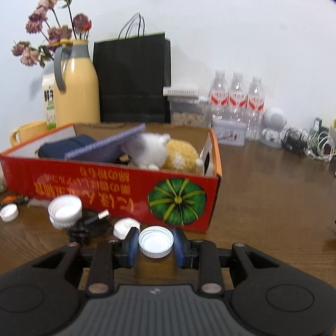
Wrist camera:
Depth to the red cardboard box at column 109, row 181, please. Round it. 19 cm
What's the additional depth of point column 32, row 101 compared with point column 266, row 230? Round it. 54 cm
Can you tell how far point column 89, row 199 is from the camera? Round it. 21 cm
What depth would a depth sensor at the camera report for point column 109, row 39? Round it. 60 cm
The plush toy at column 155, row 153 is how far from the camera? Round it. 24 cm
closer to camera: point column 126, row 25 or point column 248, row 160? point column 248, row 160
